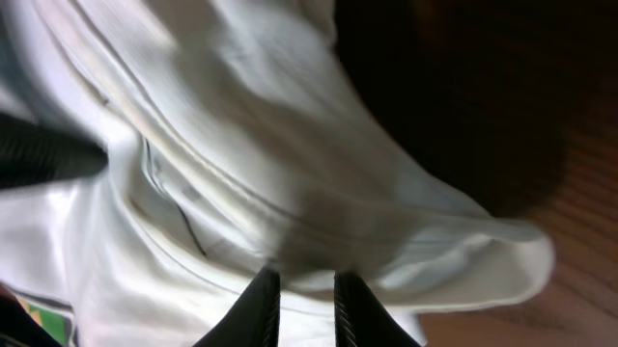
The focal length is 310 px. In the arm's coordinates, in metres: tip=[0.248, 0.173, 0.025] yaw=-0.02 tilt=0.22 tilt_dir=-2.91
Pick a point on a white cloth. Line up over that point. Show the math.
White cloth: pixel (258, 173)
Spot straight below the gripper: (319, 240)
Offset right in the image ≈ -0.022 m
Offset up in the image ≈ 0.024 m
Image right, in the arm's axes = (cos(yaw), sin(yaw)) = (cos(-0.02), sin(-0.02)) = (1.000, -0.020)
Image up, in the arm's axes = (-sin(yaw), cos(yaw)) = (0.020, 1.000)
Move = offset right × image right + offset up × image up = -0.022 × (1.000, -0.020) + 0.024 × (0.020, 1.000) = (-0.022, 0.024) m
New position = tip + move = (0.248, 0.173) + (-0.022, 0.024) = (0.226, 0.197) m
Length of the move = √((-0.022)² + 0.024²) = 0.033 m
Already lined up (within 0.02 m)? 0.033 ≥ 0.02, so no
